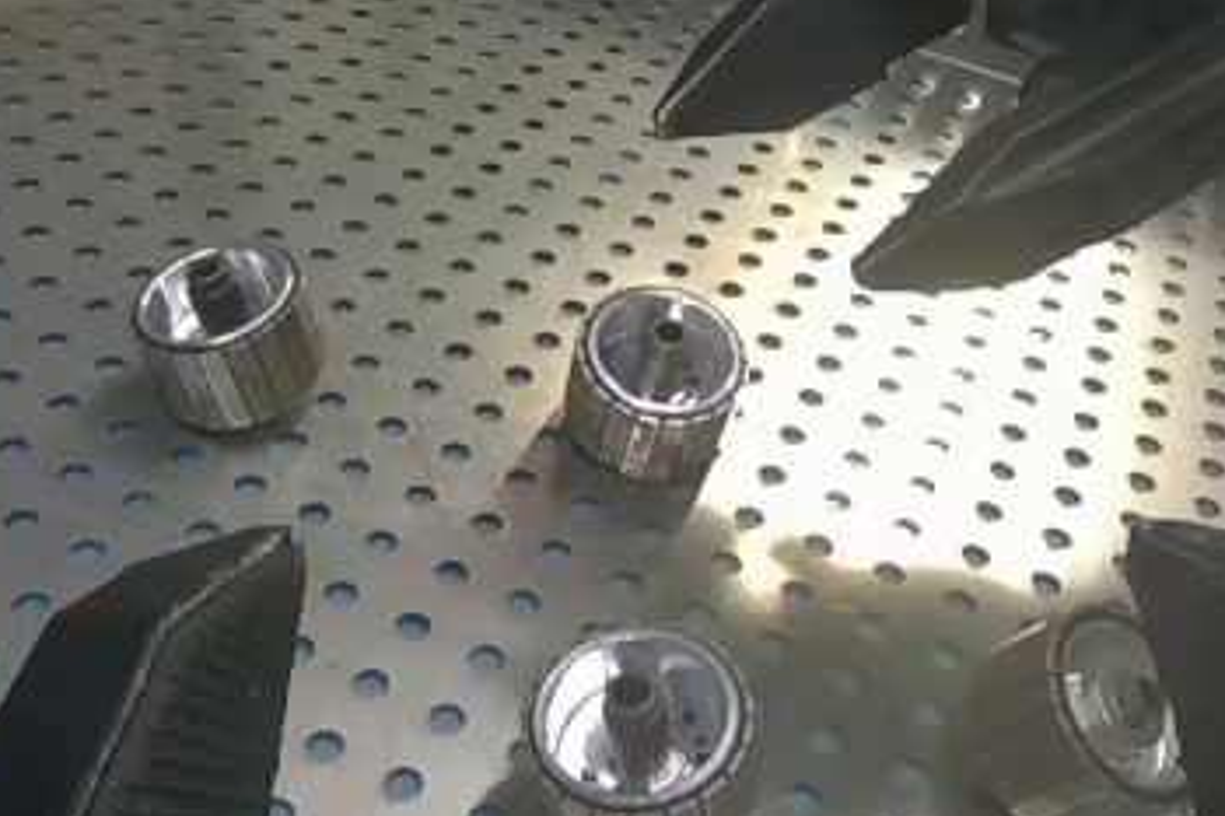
Please work out how wide the metal roller at (225, 320) is. Give it in centimetres. roughly 3.2 cm
The metal roller at (225, 320) — depth (centimetres)? roughly 27.0 cm
